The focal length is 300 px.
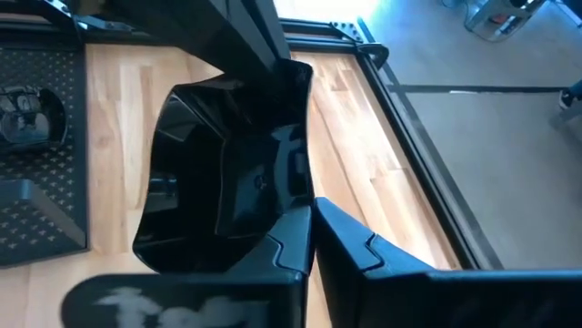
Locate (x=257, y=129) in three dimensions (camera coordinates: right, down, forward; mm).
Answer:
(-15, -15, 139)

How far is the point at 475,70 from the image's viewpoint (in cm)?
252.6

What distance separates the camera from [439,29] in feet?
8.89

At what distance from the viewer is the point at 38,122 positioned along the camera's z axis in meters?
0.34

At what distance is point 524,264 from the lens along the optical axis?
1626 mm

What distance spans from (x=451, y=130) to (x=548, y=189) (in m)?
0.79

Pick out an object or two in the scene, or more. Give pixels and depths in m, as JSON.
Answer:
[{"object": "plate", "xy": [223, 178], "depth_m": 0.149}]

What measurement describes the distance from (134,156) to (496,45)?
355.8 centimetres

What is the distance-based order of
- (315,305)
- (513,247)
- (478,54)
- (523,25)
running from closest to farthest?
(315,305)
(513,247)
(478,54)
(523,25)

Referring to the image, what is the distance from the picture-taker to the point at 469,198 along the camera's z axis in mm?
1751

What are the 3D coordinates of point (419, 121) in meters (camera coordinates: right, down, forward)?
(0.860, -0.270, 1.959)

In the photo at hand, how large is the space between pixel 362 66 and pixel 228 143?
54.5 cm

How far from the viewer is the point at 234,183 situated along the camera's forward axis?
14.6 cm

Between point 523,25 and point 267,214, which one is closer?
point 267,214

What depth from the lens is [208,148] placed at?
150 mm

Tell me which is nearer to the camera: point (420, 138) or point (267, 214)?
point (267, 214)

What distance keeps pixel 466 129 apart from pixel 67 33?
227.9cm

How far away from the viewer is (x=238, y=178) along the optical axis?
14.5 centimetres
